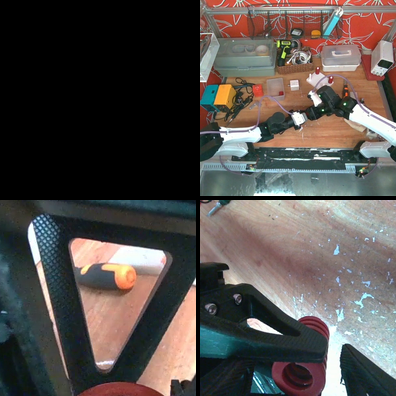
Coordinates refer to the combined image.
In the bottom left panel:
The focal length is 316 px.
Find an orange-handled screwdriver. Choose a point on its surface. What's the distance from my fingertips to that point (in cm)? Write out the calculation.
Where the fingertips would meet: pixel (121, 395), depth ≈ 9.5 cm
Orange-handled screwdriver: pixel (107, 275), depth ≈ 43.7 cm
Ahead = object depth - fingertip depth = 43.7 - 9.5 = 34.2 cm
Right of the fingertips ≈ -1.7 cm
Down from the fingertips ≈ -4.6 cm
Straight-line distance = sqrt(ahead^2 + right^2 + down^2) = sqrt(34.2^2 + (-1.7)^2 + (-4.6)^2) = 34.5 cm
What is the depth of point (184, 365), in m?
0.312
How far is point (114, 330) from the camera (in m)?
0.392
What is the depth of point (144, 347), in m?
0.109
